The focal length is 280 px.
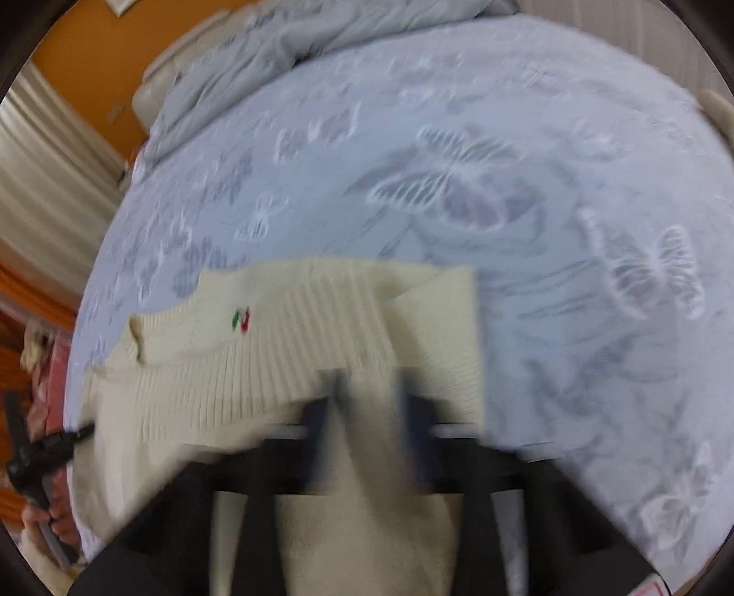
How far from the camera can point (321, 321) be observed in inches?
6.30

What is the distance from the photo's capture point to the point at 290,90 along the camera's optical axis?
18.43 inches

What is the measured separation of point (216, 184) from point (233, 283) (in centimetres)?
24.6

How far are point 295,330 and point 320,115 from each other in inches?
12.85

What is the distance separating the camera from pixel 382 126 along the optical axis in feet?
0.848

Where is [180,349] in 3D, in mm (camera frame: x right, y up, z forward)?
(-161, -35, 204)

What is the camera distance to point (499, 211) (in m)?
0.169

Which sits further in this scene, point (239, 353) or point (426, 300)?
point (239, 353)

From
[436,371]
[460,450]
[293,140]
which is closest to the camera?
[460,450]

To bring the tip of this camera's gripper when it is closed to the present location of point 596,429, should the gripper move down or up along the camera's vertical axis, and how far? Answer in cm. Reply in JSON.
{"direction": "down", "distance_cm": 2.4}

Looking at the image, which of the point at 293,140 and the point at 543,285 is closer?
the point at 543,285

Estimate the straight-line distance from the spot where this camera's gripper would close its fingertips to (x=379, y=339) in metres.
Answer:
0.026

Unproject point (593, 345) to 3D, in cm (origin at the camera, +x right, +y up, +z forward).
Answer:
(11.9, -2.0, 11.6)

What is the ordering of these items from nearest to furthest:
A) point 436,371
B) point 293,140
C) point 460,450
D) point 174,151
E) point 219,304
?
point 460,450 < point 436,371 < point 219,304 < point 293,140 < point 174,151

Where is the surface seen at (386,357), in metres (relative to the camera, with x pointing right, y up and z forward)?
(0.008, -0.024, 0.139)

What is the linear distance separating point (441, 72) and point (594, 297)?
37.6cm

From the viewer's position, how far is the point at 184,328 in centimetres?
21.2

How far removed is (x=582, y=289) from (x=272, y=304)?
0.629 ft

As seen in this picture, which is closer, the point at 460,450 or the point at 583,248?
the point at 460,450

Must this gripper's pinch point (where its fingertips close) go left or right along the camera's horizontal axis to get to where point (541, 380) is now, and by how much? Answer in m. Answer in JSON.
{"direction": "right", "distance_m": 0.085}

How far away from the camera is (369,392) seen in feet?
0.432

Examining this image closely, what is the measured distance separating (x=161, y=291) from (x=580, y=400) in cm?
41.0

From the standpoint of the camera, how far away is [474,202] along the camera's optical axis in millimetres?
178

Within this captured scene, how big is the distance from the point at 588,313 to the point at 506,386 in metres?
0.064

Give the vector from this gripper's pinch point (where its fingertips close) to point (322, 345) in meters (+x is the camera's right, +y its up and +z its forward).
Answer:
(-0.026, 0.016, 0.024)

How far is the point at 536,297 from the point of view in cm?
13.9

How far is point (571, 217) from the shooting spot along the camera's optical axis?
0.148 meters
